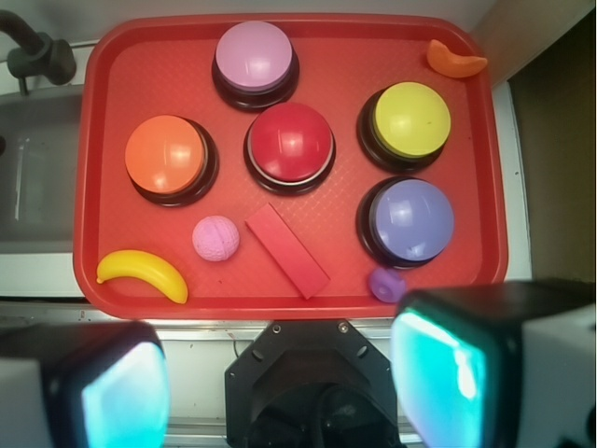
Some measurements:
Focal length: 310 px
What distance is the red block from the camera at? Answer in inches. 11.1 inches
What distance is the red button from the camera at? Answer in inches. 10.4 inches
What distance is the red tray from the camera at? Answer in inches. 12.0 inches
